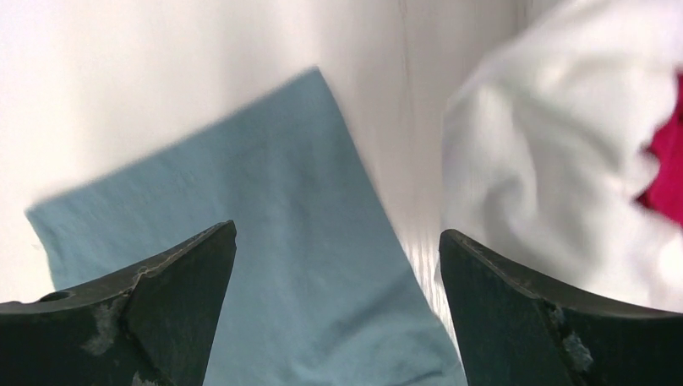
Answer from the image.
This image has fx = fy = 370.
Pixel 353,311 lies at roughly 8.8 inches from the camera.
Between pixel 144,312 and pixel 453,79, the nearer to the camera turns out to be pixel 144,312.
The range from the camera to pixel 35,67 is 7.9 inches.
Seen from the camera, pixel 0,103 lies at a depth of 8.0 inches.
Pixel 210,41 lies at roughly 8.0 inches from the camera.
